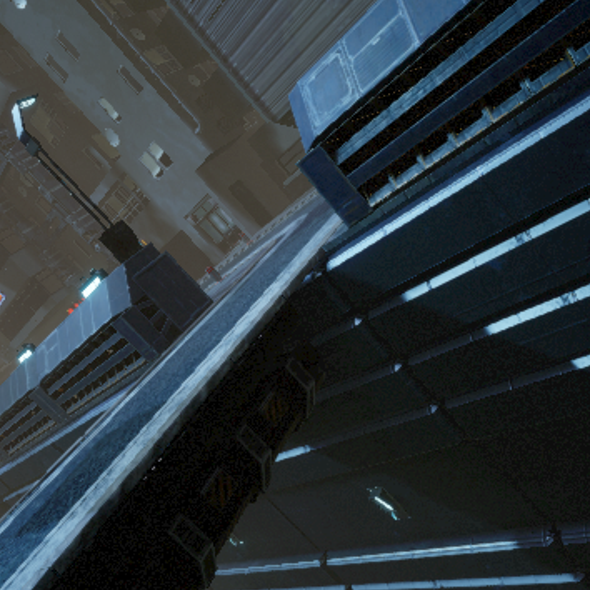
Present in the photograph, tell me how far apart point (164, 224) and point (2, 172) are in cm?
863

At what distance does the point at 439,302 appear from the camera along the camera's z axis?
6.96 meters

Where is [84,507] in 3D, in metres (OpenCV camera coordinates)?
(-1.96, 1.99, 5.40)

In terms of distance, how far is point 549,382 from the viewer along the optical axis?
6.87 metres

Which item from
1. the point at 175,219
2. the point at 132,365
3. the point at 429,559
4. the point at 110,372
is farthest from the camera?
the point at 175,219

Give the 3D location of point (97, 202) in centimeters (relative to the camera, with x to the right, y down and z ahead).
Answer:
(-1040, -504, 2947)

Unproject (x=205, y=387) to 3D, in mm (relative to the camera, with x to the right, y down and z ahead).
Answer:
(-920, 970, 5888)

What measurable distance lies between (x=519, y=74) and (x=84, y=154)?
28808mm

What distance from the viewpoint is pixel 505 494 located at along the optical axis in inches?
349

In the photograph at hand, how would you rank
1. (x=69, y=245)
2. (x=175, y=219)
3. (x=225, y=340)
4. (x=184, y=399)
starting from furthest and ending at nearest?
(x=69, y=245)
(x=175, y=219)
(x=225, y=340)
(x=184, y=399)

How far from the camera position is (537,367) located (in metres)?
7.03

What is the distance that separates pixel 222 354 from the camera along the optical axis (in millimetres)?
6803

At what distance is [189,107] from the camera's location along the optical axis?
76.0 ft

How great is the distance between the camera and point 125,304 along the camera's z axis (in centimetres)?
1185

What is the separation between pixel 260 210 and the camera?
26.8 metres

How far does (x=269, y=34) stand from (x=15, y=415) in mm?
14667

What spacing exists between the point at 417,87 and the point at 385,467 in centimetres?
690

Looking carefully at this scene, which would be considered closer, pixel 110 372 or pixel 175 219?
pixel 110 372

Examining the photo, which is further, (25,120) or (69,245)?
(69,245)

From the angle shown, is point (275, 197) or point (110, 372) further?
point (275, 197)

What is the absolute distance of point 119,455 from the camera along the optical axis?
6195 millimetres

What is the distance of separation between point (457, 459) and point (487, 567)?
267 centimetres

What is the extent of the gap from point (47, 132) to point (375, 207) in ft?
94.1
